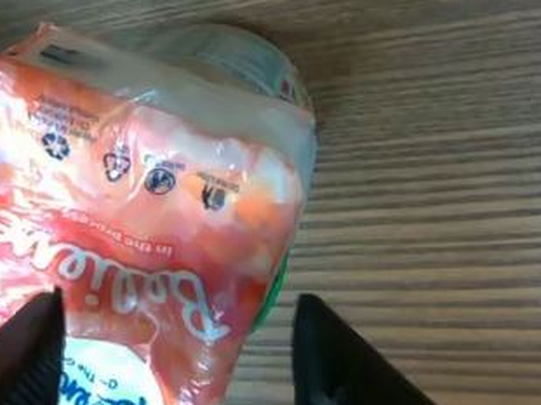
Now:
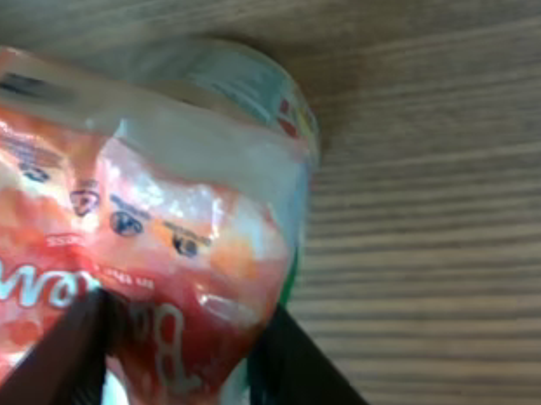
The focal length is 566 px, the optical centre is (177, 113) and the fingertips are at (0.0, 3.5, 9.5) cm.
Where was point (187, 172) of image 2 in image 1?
[216, 129]
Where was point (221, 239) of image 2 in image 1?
[249, 184]
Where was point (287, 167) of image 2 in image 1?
[298, 132]
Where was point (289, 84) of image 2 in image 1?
[289, 67]
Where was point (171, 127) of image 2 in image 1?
[197, 94]
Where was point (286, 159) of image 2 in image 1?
[296, 125]
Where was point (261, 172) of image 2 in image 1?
[276, 131]
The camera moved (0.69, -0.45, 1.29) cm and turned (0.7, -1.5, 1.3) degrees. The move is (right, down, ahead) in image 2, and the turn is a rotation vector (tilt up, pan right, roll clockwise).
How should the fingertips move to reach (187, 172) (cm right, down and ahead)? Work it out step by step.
In image 1: (216, 129)
Lens distortion: small
Corrected for the turn = (216, 129) rotated by (-0.7, 1.5, -1.3) degrees = (231, 135)
Parallax in x = 231 - 187 = 44 px
Pixels from centre = 231 - 177 = 54 px
Depth = (focal length * move right - pixels from centre * move ahead) / parallax = (566 * 0.69 - 54 * 1.29) / 44 = (390.54 - 69.66) / 44 = 320.88 / 44 = 7.3 cm
Right of the camera = (x - centre x) * depth / focal length = (187 - 177) * 7.3 / 566 = 0.1 cm
Down from the camera = (y - centre y) * depth / focal length = (172 - 113) * 7.3 / 566 = 0.8 cm
Offset = (right, down, depth) - fingertips = (0.1, 0.8, 7.3) - (0.0, 3.5, 9.5) = (0.1, -2.7, -2.2) cm
Between the fingers? no
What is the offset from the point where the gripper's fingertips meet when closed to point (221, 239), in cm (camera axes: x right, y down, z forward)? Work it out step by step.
In image 1: (249, 184)
Lens distortion: small
Corrected for the turn = (249, 184) rotated by (-0.7, 1.5, -1.3) degrees = (266, 189)
Parallax in y = 189 - 239 = -50 px
Pixels from centre = 189 - 113 = 76 px
Depth = (focal length * move down - pixels from centre * move ahead) / parallax = (566 * (-0.45) - 76 * 1.29) / (-50) = (-254.7 - 98.04) / (-50) = -352.74 / (-50) = 7.1 cm
Right of the camera = (x - centre x) * depth / focal length = (221 - 177) * 7.1 / 566 = 0.6 cm
Down from the camera = (y - centre y) * depth / focal length = (239 - 113) * 7.1 / 566 = 1.6 cm
Offset = (right, down, depth) - fingertips = (0.6, 1.6, 7.1) - (0.0, 3.5, 9.5) = (0.6, -1.9, -2.4) cm
Between the fingers? no
